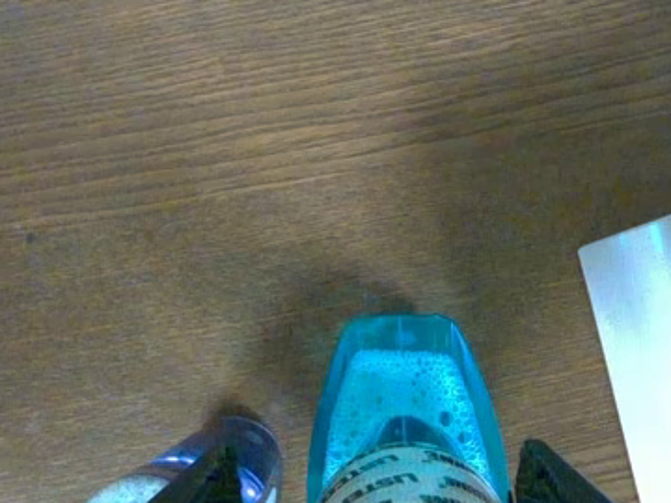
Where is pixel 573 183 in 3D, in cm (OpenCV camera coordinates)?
(9.8, -2.8, 24.2)

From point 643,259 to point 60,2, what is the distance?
0.264 m

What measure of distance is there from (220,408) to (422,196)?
119 millimetres

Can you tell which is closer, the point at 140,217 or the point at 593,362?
the point at 593,362

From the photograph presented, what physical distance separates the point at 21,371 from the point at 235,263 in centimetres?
10.0

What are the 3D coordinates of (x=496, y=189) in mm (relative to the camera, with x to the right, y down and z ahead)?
(67, -26, 246)

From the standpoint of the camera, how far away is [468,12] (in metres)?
0.256

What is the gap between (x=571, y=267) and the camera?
0.238 metres

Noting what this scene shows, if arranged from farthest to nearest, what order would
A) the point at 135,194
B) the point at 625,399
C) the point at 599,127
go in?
the point at 135,194 → the point at 599,127 → the point at 625,399

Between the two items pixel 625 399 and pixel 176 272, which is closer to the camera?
pixel 625 399

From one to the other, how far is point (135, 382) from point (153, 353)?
0.047 ft

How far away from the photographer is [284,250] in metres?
0.253

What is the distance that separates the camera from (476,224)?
245 mm

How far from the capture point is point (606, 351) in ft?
0.750

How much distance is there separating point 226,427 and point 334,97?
141 millimetres

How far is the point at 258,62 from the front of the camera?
10.41 inches

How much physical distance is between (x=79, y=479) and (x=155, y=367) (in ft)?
0.179

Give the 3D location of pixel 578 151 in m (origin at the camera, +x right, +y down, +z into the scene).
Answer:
(0.101, -0.041, 0.243)

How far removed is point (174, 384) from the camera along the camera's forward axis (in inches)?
9.94

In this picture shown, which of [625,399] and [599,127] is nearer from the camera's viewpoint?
[625,399]

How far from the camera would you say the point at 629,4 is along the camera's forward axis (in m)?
0.248

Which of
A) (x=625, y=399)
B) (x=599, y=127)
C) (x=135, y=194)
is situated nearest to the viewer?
(x=625, y=399)

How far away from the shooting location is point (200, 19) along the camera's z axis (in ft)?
0.886
